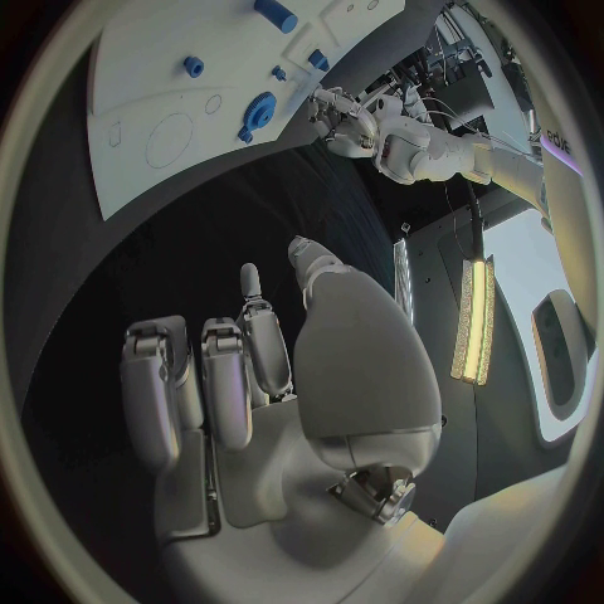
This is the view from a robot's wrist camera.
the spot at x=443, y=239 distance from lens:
1.90 m.
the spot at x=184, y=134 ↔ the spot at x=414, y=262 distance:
2.75 m.
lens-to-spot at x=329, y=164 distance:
1.64 m.
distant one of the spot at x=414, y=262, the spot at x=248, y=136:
The spot at x=414, y=262.
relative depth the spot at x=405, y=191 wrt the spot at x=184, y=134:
2.05 m.
